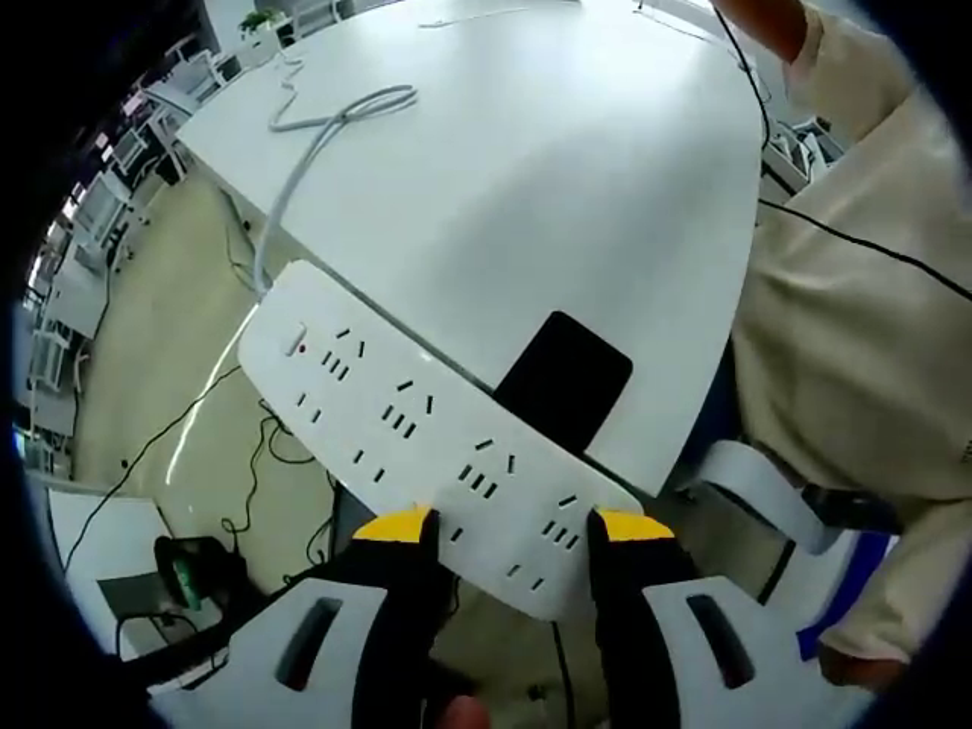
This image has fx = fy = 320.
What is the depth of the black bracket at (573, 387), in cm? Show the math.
Actual span ≈ 4.9 cm
Edge pixels: (523, 352), (608, 411)
Apparent span = √((608 − 523)² + (411 − 352)²) = 103 px
Distance from the camera = focal length × actual span ÷ apparent span = 320 × 4.9 ÷ 103 = 15.2 cm
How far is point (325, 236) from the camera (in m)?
0.17
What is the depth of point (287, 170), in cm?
18.5
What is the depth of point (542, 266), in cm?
16.5
